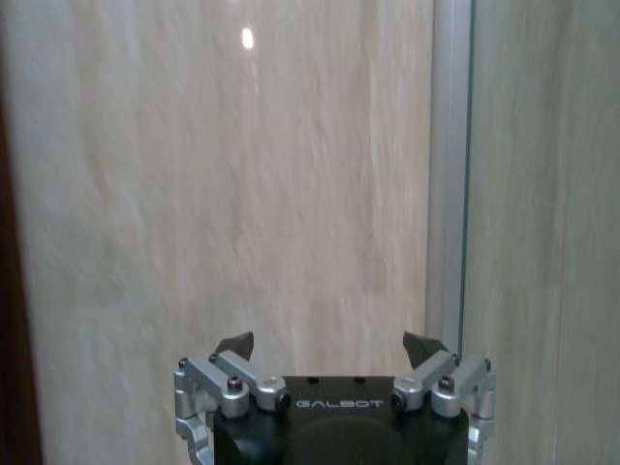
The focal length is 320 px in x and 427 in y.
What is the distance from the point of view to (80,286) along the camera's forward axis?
15.41 inches

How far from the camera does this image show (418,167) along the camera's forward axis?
0.413 m

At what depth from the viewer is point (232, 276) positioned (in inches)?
15.92

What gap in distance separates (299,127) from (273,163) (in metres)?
0.047

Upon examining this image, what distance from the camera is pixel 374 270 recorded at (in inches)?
16.45

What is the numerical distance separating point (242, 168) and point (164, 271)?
0.140 m

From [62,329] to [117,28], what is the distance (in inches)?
11.28

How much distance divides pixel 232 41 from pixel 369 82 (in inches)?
6.86

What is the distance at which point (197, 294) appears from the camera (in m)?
0.403

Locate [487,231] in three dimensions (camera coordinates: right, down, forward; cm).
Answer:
(21.1, -0.9, 38.0)

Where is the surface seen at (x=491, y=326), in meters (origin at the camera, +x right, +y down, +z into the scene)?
(0.222, 0.081, 0.391)

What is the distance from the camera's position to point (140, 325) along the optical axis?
1.314 ft

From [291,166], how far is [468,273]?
0.241 meters

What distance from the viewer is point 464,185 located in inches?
14.69

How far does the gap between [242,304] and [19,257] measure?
262 millimetres

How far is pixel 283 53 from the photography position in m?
0.389

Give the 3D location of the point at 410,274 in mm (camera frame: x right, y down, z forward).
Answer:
(130, 34, 422)

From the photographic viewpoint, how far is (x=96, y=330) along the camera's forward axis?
39.7cm
